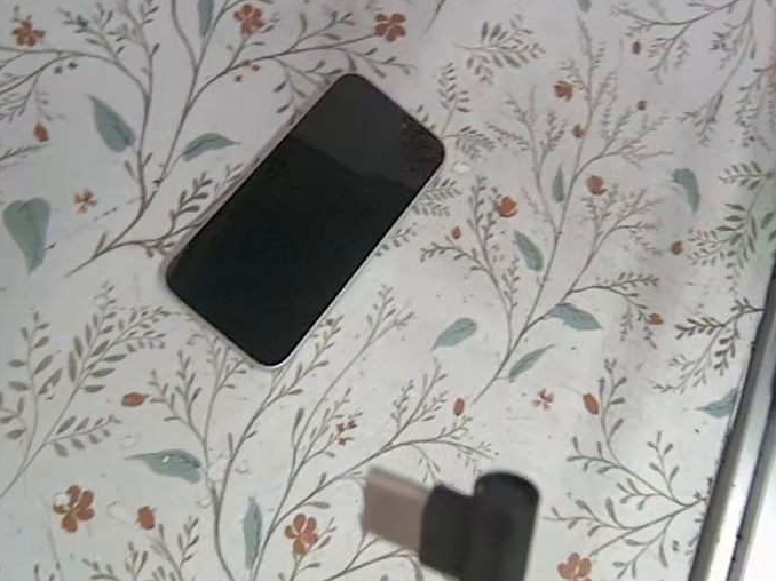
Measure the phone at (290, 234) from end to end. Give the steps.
True size ~ 13.9 cm
Edges: (215, 327), (397, 104)
Size in the image = sqrt((397 - 215)**2 + (327 - 104)**2) = 288 px
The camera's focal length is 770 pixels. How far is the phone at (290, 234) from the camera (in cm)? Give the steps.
Distance from the camera = focal length * true size / size in the image = 770 * 13.9 / 288 = 37.2 cm
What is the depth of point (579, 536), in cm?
37.2
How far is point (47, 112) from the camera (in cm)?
36.3
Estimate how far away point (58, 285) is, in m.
0.344
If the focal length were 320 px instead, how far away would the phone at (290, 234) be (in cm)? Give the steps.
Distance from the camera = focal length * true size / size in the image = 320 * 13.9 / 288 = 15.4 cm
